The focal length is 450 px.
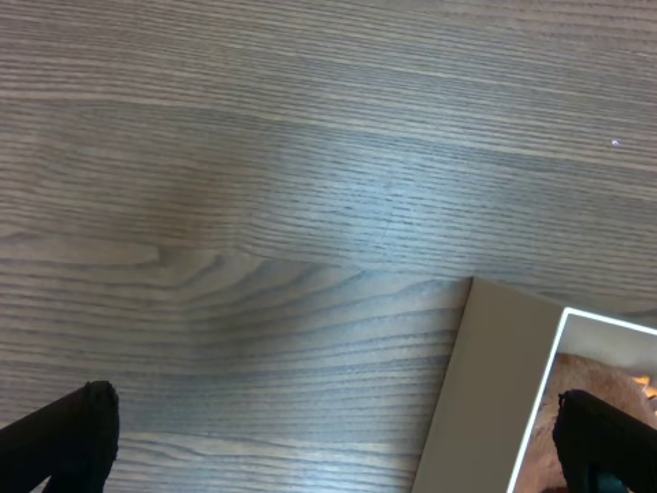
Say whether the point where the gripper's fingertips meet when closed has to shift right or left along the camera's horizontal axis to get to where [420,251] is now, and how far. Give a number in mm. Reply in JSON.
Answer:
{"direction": "right", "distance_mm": 61}

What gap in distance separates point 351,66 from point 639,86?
0.665 feet

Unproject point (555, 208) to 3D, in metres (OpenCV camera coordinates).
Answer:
(0.157, -0.026, 0.303)

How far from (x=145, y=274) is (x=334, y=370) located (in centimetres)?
13.8

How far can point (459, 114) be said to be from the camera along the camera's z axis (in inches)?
11.58

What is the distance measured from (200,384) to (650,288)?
1.062ft

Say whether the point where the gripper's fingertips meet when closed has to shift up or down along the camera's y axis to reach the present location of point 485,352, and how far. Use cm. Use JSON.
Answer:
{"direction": "down", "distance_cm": 2.8}

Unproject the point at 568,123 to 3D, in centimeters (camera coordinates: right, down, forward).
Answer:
(16.5, -8.4, 29.9)

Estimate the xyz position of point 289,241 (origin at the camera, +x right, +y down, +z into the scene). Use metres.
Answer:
(-0.025, -0.003, 0.292)

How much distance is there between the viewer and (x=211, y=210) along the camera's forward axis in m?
0.286

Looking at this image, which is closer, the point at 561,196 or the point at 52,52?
the point at 52,52

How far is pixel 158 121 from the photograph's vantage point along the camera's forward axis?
0.919 feet

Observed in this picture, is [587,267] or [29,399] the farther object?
[587,267]

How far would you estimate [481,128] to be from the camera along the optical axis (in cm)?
29.6

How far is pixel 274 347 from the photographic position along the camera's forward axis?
0.296 metres

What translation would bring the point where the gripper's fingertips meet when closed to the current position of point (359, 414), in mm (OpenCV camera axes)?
(19, 81, 209)

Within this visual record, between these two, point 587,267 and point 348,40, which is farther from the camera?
point 587,267

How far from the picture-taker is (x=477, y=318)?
278mm

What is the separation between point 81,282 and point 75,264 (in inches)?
0.46

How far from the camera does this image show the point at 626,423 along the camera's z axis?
0.075 m

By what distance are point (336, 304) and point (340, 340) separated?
0.024 m

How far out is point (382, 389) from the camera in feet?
0.997

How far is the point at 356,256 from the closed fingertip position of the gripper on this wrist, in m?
0.203

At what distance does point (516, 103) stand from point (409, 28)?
0.088 m

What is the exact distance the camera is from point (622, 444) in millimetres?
73
